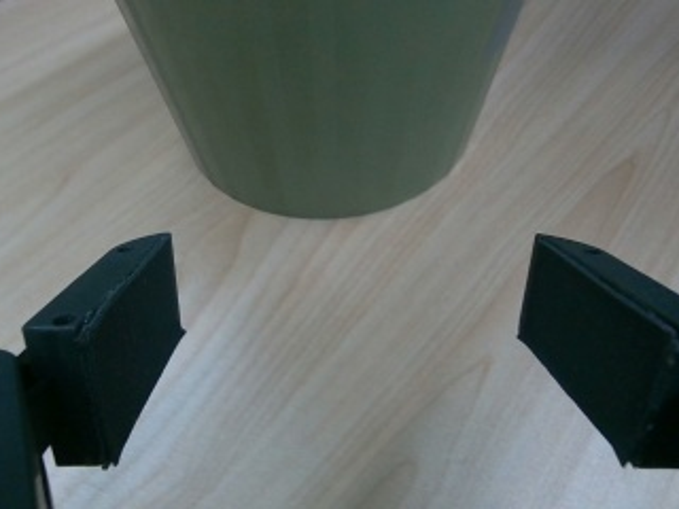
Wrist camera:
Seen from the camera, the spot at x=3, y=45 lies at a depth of 33 cm.
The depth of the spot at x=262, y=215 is 23 cm.
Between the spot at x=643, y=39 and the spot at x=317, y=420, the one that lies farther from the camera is the spot at x=643, y=39.
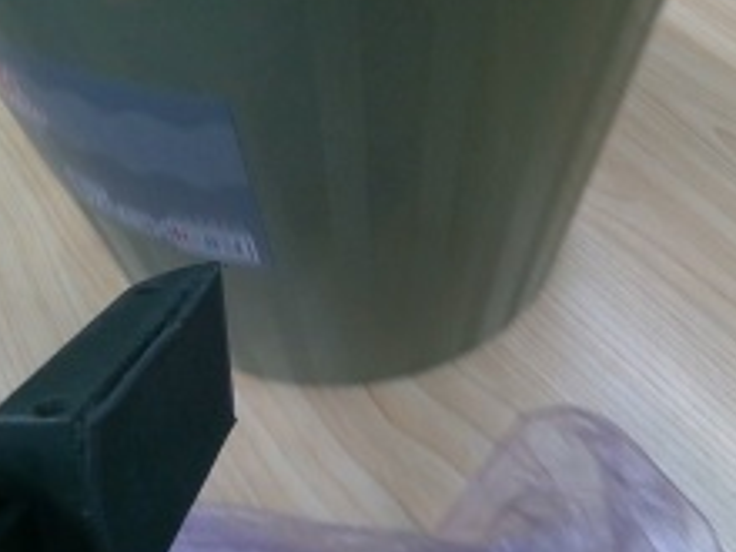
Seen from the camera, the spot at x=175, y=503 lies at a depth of 8 cm.
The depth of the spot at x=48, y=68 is 13 cm.
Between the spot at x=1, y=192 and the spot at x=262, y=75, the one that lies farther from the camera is the spot at x=1, y=192.
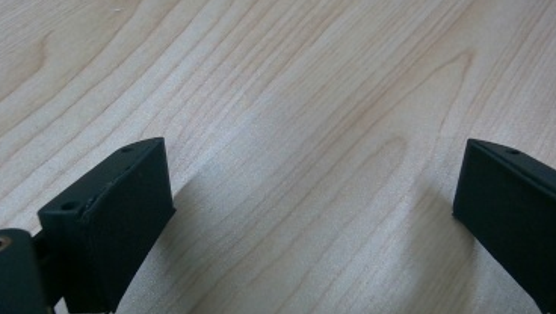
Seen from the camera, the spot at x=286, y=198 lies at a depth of 10 cm.
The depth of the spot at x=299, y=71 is 12 cm.
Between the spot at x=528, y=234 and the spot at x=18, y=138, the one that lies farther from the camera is the spot at x=18, y=138.
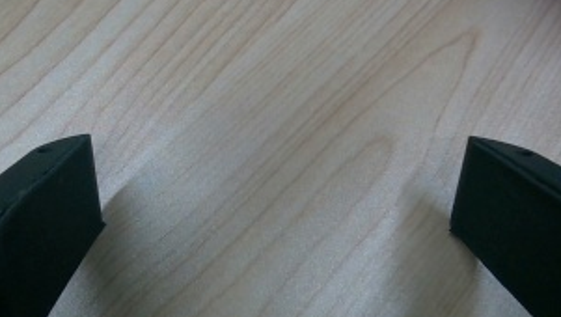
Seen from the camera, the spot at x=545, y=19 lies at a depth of 14 cm.
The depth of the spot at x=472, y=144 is 8 cm.
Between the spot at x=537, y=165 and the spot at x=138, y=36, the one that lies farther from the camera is the spot at x=138, y=36.
